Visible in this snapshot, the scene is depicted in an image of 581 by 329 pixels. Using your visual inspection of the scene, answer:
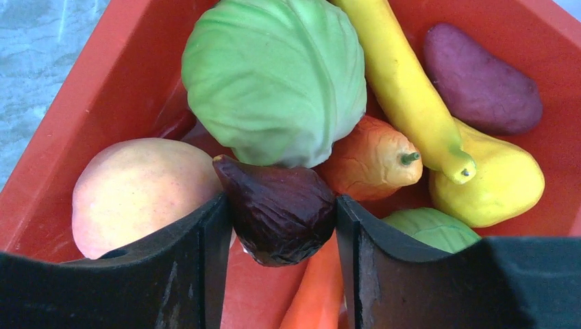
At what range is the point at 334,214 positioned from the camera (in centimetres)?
13.1

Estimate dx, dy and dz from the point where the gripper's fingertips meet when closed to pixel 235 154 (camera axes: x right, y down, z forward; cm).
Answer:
(-2.5, -2.3, 0.3)

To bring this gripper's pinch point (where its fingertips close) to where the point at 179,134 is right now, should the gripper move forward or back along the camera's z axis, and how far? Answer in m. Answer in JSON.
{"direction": "forward", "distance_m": 0.048}

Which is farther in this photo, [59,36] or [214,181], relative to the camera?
[59,36]

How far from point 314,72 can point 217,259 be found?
8.8 cm

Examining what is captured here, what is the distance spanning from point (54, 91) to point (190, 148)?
120mm

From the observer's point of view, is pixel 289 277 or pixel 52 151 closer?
pixel 52 151

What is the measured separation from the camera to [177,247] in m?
0.079

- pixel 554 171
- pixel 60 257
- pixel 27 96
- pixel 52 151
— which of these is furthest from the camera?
pixel 554 171

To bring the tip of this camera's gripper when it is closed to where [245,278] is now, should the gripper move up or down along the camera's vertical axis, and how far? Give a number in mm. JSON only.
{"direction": "down", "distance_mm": 63}

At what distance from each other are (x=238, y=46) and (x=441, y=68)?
15.0cm

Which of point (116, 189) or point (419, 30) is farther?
point (419, 30)

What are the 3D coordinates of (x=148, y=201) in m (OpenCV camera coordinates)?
(-0.064, 0.017, 0.129)

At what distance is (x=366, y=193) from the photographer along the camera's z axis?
0.189 meters

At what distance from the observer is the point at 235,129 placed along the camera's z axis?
5.49 inches

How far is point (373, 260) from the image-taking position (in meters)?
0.066

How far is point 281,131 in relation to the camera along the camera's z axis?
136 mm

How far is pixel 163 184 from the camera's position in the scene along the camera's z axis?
13.0 centimetres

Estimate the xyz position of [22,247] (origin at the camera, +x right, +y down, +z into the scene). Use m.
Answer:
(-0.116, 0.036, 0.125)

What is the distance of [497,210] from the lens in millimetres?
183

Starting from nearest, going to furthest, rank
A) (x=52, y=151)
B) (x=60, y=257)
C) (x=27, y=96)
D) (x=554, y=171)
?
(x=52, y=151)
(x=60, y=257)
(x=27, y=96)
(x=554, y=171)

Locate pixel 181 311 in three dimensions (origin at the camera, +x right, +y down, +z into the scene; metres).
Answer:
(-0.029, 0.038, 0.076)

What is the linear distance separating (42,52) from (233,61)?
146mm

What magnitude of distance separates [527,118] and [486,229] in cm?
8.6

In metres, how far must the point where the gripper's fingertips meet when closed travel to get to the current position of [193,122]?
0.093

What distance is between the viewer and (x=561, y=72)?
19.7cm

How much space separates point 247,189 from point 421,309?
0.271 ft
